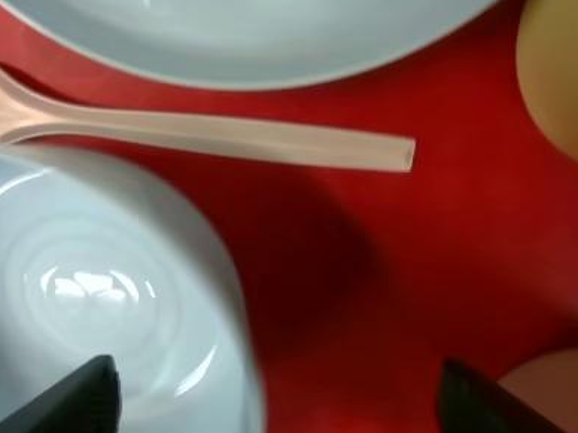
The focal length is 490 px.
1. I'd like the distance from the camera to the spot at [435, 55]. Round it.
Approximately 13 centimeters
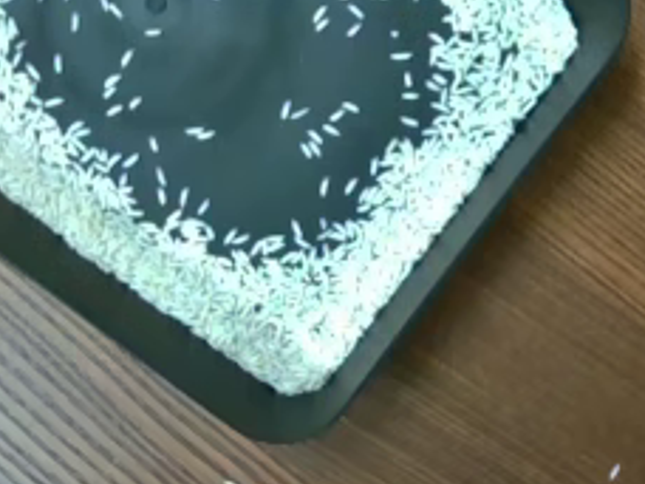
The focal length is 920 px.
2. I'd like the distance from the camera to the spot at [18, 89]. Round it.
Approximately 33 centimeters
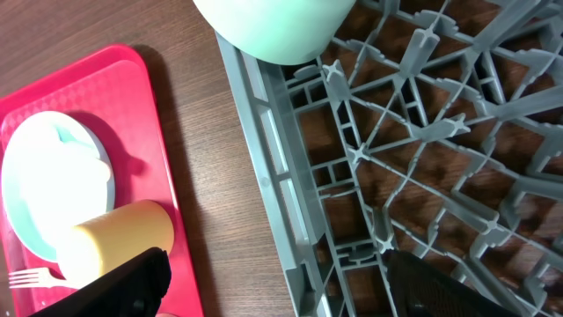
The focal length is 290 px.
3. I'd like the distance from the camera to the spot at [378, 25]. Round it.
Approximately 23 centimeters
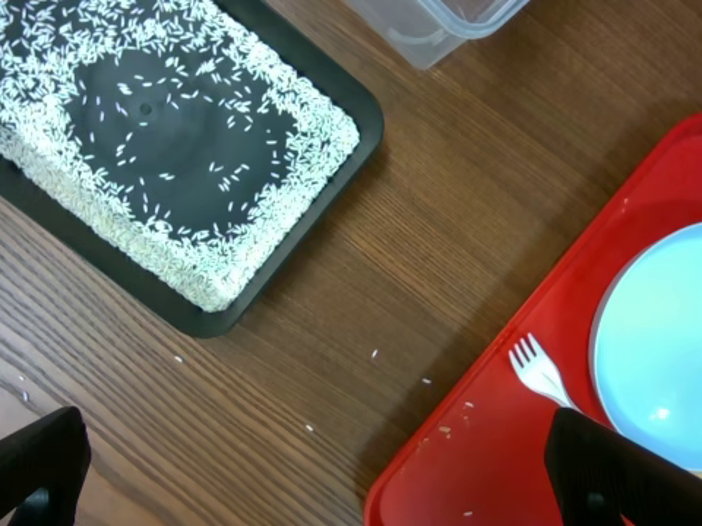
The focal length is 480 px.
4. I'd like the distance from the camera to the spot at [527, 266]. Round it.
Approximately 35 centimeters
